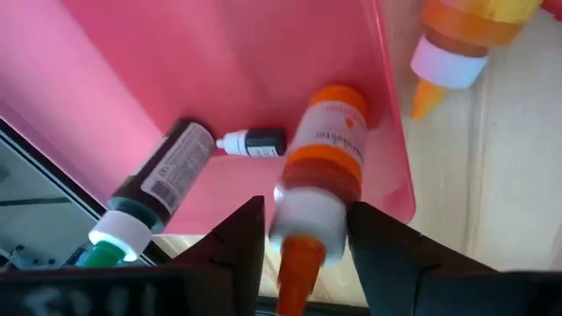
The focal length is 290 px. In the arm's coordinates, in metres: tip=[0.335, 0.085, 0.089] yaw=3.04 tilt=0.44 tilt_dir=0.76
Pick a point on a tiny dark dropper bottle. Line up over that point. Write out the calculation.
Tiny dark dropper bottle: at (255, 141)
Where the gripper would land: (309, 210)
Offset right in the picture ≈ -0.049 m
Offset up in the picture ≈ -0.021 m (measured in the arm's xy plane; from this camera angle, the point appears above the landing spot)
Picture right, in the arm's axes = (cos(yaw), sin(yaw)) = (cos(3.04), sin(3.04)) = (-0.995, 0.101)
Picture up, in the arm's axes = (-sin(yaw), cos(yaw)) = (-0.101, -0.995)
Move = offset right × picture right + offset up × picture up = -0.049 × (-0.995, 0.101) + (-0.021) × (-0.101, -0.995) = (0.051, 0.016) m
New position = tip + move = (0.335, 0.085) + (0.051, 0.016) = (0.386, 0.101) m
Length of the move = √(0.051² + 0.016²) = 0.053 m
Lined up already (within 0.02 m)? 0.053 ≥ 0.02, so no
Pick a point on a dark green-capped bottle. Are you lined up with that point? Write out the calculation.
Dark green-capped bottle: at (154, 193)
Where the gripper would land: (309, 210)
Offset right in the picture ≈ -0.090 m
Offset up in the picture ≈ -0.030 m (measured in the arm's xy plane; from this camera angle, the point appears above the landing spot)
Picture right, in the arm's axes = (cos(yaw), sin(yaw)) = (cos(3.04), sin(3.04)) = (-0.995, 0.101)
Picture up, in the arm's axes = (-sin(yaw), cos(yaw)) = (-0.101, -0.995)
Move = offset right × picture right + offset up × picture up = -0.090 × (-0.995, 0.101) + (-0.030) × (-0.101, -0.995) = (0.093, 0.021) m
New position = tip + move = (0.335, 0.085) + (0.093, 0.021) = (0.428, 0.106) m
Length of the move = √(0.093² + 0.021²) = 0.095 m
Lined up (within 0.02 m)? 0.095 ≥ 0.02, so no
